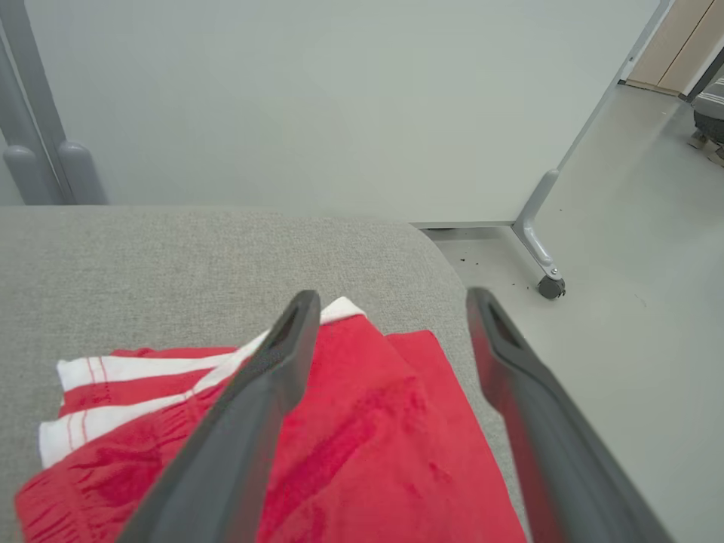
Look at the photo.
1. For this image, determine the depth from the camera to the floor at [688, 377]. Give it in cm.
83.0 cm
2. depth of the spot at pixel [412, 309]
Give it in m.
0.296 m
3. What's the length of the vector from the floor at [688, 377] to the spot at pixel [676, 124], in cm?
261.2 cm
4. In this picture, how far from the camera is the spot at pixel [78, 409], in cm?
15.9 cm
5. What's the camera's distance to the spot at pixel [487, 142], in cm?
72.6 cm
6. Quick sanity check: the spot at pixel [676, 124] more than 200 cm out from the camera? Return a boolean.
true
